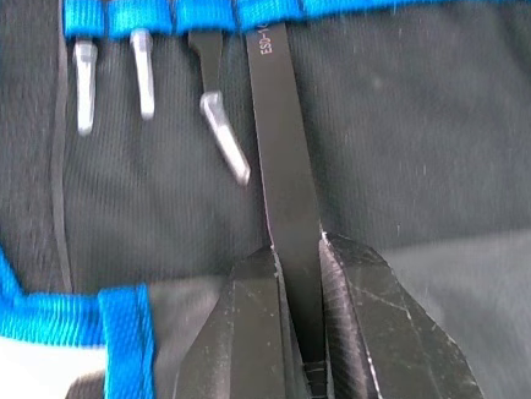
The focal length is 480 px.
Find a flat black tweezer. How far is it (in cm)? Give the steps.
Position in the image: (277, 148)
Edges: (265, 214), (316, 208)
Size in pixels = √((316 - 265)² + (214 - 208)²) = 51 px
Real size ≈ 1.0 cm
Distance from the camera = focal length × real size / size in pixels = 480 × 1.0 / 51 = 9.4 cm
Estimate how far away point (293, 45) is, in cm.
13.5
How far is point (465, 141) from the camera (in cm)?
12.6
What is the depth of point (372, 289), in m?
0.070
